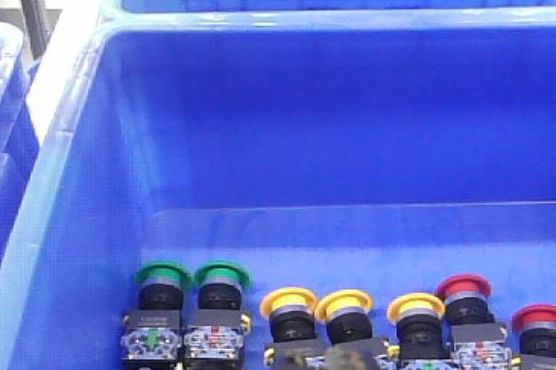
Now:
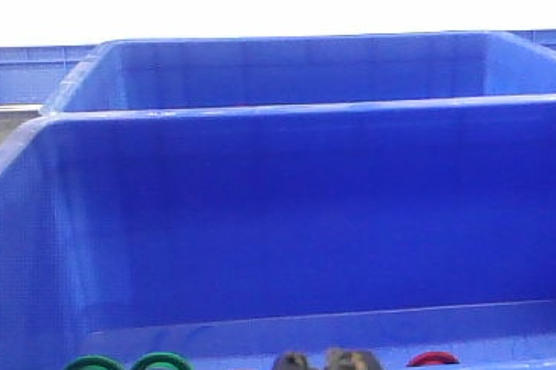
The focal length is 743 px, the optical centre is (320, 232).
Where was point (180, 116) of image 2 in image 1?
[239, 28]
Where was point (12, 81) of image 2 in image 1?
out of view
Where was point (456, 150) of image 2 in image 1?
[515, 68]
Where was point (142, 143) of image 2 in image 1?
[201, 53]
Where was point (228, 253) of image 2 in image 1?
[282, 152]
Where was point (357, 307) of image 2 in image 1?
[400, 199]
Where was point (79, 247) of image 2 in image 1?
[143, 144]
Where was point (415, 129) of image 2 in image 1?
[476, 48]
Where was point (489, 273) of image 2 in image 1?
[531, 176]
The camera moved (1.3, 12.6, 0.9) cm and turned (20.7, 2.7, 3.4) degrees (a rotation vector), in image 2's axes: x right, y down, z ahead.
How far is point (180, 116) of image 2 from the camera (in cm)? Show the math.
Match in image 1: (239, 28)
Lens distortion: small
Corrected for the turn = (239, 28) rotated by (-20.7, -2.7, -3.4) degrees = (202, 307)
Disparity in y = 307 − 116 = 191 px
Pixels from centre = 307 − 232 = 75 px
Depth = (focal length × move down − pixels from centre × move ahead) ÷ disparity = (743 × 12.6 − 75 × 0.9) ÷ 191 = (9361.8 − 67.5) ÷ 191 = 9294.3 ÷ 191 = 48.7 cm
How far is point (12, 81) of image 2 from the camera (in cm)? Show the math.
Match in image 1: out of view, so can't triangulate
Depth ≈ 146.5 cm
